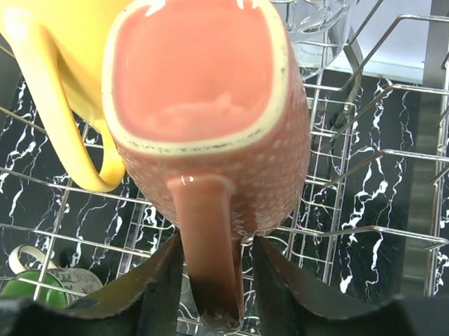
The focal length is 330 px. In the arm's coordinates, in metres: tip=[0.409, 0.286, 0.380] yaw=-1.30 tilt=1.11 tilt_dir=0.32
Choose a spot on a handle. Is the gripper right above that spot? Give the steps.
Handle: at (202, 197)
Going straight down, the gripper lands at: (216, 243)
Error right in the picture ≈ 0.005 m (measured in the arm's xy plane; from this camera angle, the point appears left of the landing spot)
Error up in the picture ≈ 0.005 m
Picture right, in the arm's axes = (cos(yaw), sin(yaw)) = (cos(-1.30), sin(-1.30)) = (0.267, -0.964)
Picture up, in the arm's axes = (-sin(yaw), cos(yaw)) = (0.964, 0.267)
Move = error right * picture right + error up * picture up = 0.005 * (0.267, -0.964) + 0.005 * (0.964, 0.267) = (0.006, -0.003) m
Target = tip + move = (0.409, 0.286) + (0.006, -0.003) = (0.415, 0.283) m
Distance to move = sqrt(0.006^2 + (-0.003)^2) = 0.007 m
Lined up (within 0.02 m)? 0.007 < 0.02, so yes
